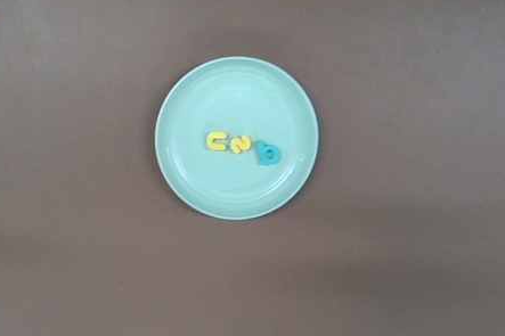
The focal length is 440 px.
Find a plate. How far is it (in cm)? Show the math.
Position in the image: (236, 97)
Edges: (155, 138), (317, 138)
Span in pixels = 317 - 155 = 162 px
Real span ≈ 19.8 cm
Depth = focal length · real span / span in pixels = 440 · 19.8 / 162 = 53.8 cm
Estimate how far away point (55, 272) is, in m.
0.62
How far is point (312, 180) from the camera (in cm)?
57.3
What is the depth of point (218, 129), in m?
0.56
